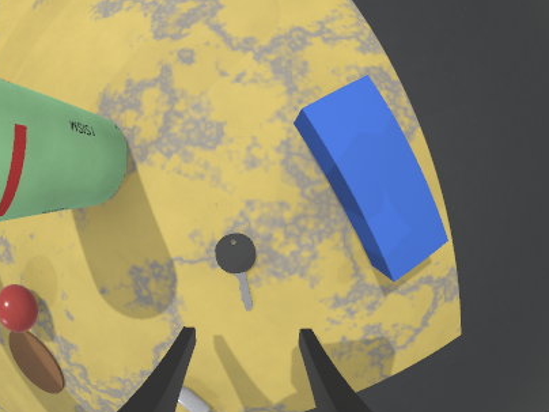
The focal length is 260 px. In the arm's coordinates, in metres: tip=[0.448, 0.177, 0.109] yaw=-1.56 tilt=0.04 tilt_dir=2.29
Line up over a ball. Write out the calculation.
Ball: pixel (16, 307)
Going straight down, the gripper lands at: (249, 311)
Gap right in the picture ≈ -0.196 m
Gap up in the picture ≈ -0.008 m
Picture right, in the arm's axes = (cos(yaw), sin(yaw)) = (cos(-1.56), sin(-1.56)) = (0.011, -1.000)
Picture up, in the arm's axes = (-sin(yaw), cos(yaw)) = (1.000, 0.011)
Move = gap right × picture right + gap up × picture up = -0.196 × (0.011, -1.000) + (-0.008) × (1.000, 0.011) = (-0.010, 0.196) m
Target = tip + move = (0.448, 0.177) + (-0.010, 0.196) = (0.438, 0.373) m
Length of the move = √((-0.010)² + 0.196²) = 0.196 m
Already lined up (within 0.02 m)? 0.196 ≥ 0.02, so no
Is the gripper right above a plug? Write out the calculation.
Plug: pixel (196, 405)
Going straight down, the gripper lands at: (249, 311)
Gap right in the picture ≈ -0.043 m
Gap up in the picture ≈ -0.091 m
Picture right, in the arm's axes = (cos(yaw), sin(yaw)) = (cos(-1.56), sin(-1.56)) = (0.011, -1.000)
Picture up, in the arm's axes = (-sin(yaw), cos(yaw)) = (1.000, 0.011)
Move = gap right × picture right + gap up × picture up = -0.043 × (0.011, -1.000) + (-0.091) × (1.000, 0.011) = (-0.091, 0.042) m
Target = tip + move = (0.448, 0.177) + (-0.091, 0.042) = (0.357, 0.219) m
Length of the move = √((-0.091)² + 0.042²) = 0.100 m
Lined up (within 0.02 m)? 0.100 ≥ 0.02, so no
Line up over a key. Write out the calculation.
Key: pixel (237, 261)
Going straight down, the gripper lands at: (249, 311)
Gap right in the picture ≈ -0.009 m
Gap up in the picture ≈ 0.038 m
Picture right, in the arm's axes = (cos(yaw), sin(yaw)) = (cos(-1.56), sin(-1.56)) = (0.011, -1.000)
Picture up, in the arm's axes = (-sin(yaw), cos(yaw)) = (1.000, 0.011)
Move = gap right × picture right + gap up × picture up = -0.009 × (0.011, -1.000) + 0.038 × (1.000, 0.011) = (0.038, 0.009) m
Target = tip + move = (0.448, 0.177) + (0.038, 0.009) = (0.486, 0.186) m
Length of the move = √(0.038² + 0.009²) = 0.039 m
Already lined up (within 0.02 m)? 0.039 ≥ 0.02, so no
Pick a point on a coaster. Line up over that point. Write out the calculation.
Coaster: pixel (36, 362)
Going straight down, the gripper lands at: (249, 311)
Gap right in the picture ≈ -0.238 m
Gap up in the picture ≈ -0.098 m
Picture right, in the arm's axes = (cos(yaw), sin(yaw)) = (cos(-1.56), sin(-1.56)) = (0.011, -1.000)
Picture up, in the arm's axes = (-sin(yaw), cos(yaw)) = (1.000, 0.011)
Move = gap right × picture right + gap up × picture up = -0.238 × (0.011, -1.000) + (-0.098) × (1.000, 0.011) = (-0.101, 0.237) m
Target = tip + move = (0.448, 0.177) + (-0.101, 0.237) = (0.347, 0.414) m
Length of the move = √((-0.101)² + 0.237²) = 0.258 m
Already lined up (within 0.02 m)? 0.258 ≥ 0.02, so no
